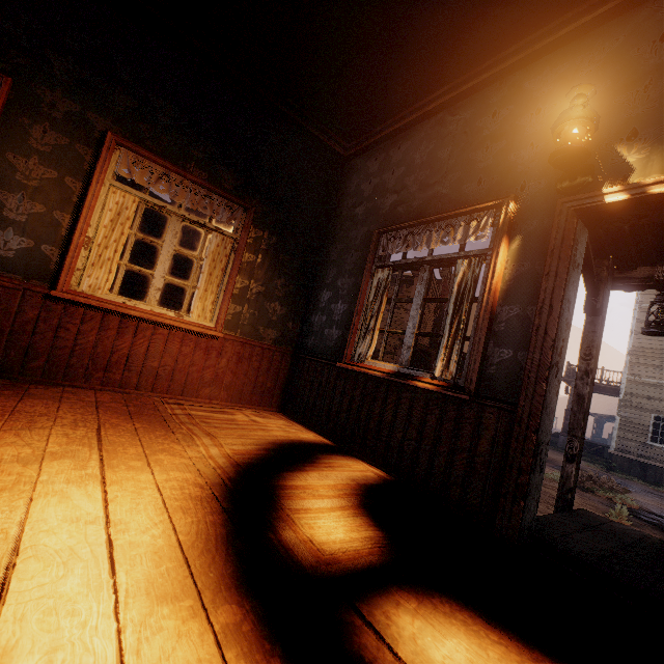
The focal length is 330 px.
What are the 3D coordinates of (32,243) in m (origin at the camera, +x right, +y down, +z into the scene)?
(-2.68, -0.79, 2.97)

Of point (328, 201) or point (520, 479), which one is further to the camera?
point (328, 201)

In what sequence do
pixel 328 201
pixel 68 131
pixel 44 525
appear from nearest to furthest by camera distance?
pixel 44 525 < pixel 68 131 < pixel 328 201

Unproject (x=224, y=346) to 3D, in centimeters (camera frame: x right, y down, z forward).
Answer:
(-130, 17, 402)

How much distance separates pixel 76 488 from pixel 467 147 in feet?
12.7

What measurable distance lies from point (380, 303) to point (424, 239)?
774 mm

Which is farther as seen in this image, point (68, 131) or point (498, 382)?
point (68, 131)

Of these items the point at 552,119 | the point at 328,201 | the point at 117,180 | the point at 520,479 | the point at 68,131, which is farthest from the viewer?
the point at 117,180

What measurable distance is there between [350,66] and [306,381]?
358cm

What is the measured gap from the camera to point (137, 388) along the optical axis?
351 cm

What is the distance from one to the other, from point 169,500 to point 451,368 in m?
2.11

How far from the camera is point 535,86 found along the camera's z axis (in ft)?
9.14

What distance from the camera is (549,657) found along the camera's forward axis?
3.89ft

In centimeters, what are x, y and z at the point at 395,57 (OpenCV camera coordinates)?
(64, -276, 334)

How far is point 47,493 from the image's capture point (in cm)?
138

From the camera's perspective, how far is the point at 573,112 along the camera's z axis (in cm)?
249

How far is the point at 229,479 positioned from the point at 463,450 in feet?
5.41

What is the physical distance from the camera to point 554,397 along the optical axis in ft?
7.41

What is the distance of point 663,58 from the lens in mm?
2123

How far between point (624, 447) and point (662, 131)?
21.3m

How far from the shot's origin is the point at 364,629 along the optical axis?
110 centimetres

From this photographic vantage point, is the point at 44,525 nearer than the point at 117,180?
Yes

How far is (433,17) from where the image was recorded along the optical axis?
2.89 meters
